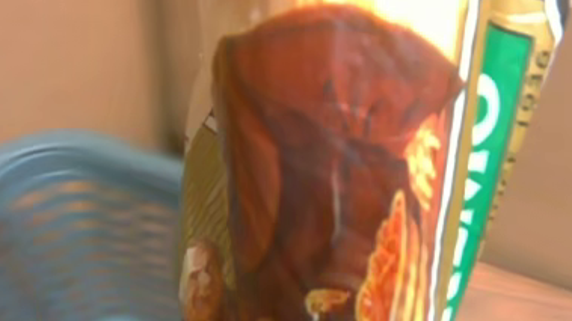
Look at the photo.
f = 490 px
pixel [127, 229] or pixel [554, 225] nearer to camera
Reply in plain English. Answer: Pixel [127, 229], by the look of it.
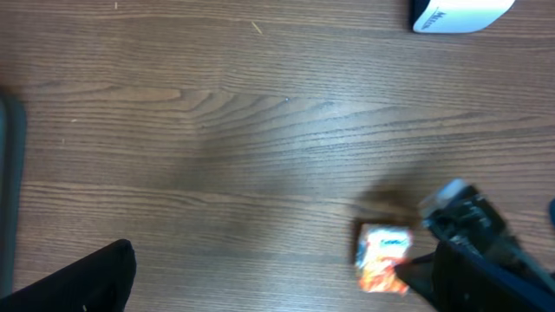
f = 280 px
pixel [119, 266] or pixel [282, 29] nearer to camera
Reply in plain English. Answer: Pixel [119, 266], by the look of it.
